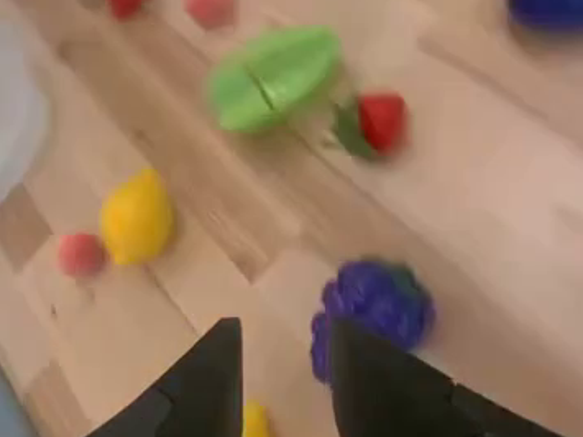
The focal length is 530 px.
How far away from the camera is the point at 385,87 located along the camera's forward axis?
0.299m

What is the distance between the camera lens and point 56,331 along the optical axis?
0.348 m

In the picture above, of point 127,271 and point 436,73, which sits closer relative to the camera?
point 436,73

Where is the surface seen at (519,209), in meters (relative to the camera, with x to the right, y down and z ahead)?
(0.103, -0.004, 0.257)

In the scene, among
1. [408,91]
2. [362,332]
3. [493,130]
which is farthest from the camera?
[408,91]

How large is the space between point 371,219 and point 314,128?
0.064 metres

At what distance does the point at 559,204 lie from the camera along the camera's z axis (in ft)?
0.823

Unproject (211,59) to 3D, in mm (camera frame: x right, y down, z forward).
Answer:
(-54, -104, 353)

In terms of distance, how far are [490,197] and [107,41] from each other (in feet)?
0.972

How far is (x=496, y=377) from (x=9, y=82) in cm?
40.9

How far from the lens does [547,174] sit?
25.6 centimetres

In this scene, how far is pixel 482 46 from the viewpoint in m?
0.284

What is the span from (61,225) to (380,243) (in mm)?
229

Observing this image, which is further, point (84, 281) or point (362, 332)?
point (84, 281)

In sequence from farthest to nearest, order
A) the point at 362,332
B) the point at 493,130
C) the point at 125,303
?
the point at 125,303
the point at 493,130
the point at 362,332

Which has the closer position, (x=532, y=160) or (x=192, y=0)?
(x=532, y=160)

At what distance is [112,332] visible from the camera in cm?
32.8

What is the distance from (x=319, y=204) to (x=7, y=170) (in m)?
0.255

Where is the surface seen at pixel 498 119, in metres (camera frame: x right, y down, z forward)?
(0.098, -0.047, 0.271)

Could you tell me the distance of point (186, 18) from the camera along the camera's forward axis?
372 mm

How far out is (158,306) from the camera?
320 mm

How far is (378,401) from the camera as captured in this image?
7.7cm

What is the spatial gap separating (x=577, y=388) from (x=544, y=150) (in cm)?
10.6
